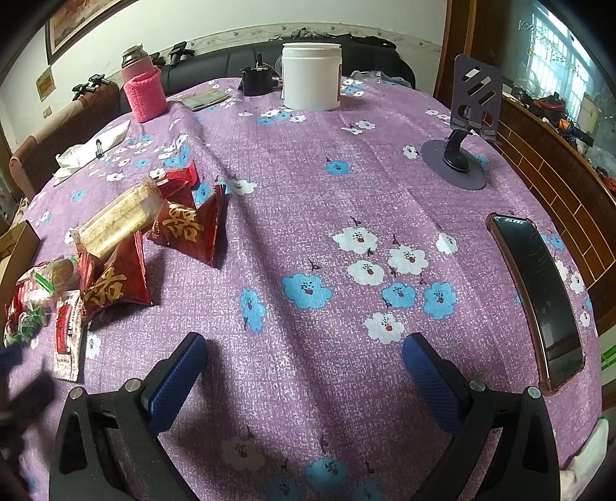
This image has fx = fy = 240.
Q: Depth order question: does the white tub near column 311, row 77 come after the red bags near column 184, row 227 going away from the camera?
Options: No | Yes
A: Yes
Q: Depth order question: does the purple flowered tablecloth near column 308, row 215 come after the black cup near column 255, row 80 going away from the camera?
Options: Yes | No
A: No
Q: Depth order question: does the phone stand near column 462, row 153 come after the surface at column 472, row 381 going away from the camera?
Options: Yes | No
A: Yes
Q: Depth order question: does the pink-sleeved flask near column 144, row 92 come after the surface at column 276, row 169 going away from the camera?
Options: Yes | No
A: Yes
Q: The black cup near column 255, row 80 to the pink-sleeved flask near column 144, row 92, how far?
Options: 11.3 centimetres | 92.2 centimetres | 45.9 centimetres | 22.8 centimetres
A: 22.8 centimetres
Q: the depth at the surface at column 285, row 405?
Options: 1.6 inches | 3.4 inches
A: 3.4 inches
